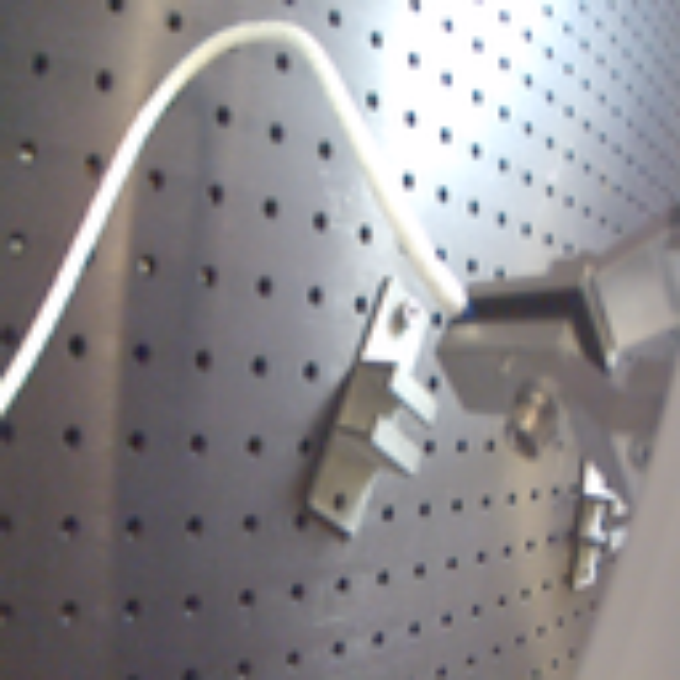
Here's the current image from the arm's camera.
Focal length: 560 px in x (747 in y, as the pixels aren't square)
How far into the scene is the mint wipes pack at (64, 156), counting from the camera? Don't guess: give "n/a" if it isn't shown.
n/a
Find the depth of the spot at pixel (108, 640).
The depth is 18.7 cm.
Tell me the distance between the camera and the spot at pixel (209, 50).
Looks like 19.5 cm.
